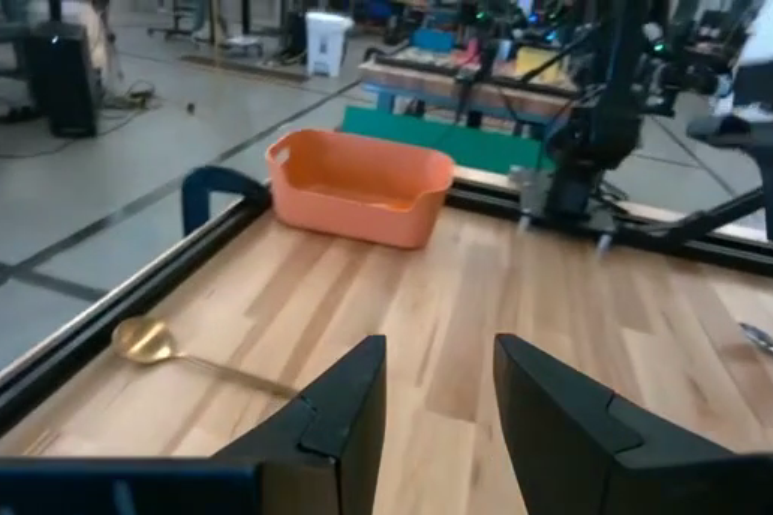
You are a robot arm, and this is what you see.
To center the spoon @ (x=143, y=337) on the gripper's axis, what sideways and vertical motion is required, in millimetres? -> left 199 mm, down 110 mm
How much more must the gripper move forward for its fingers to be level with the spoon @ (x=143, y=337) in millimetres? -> 219 mm
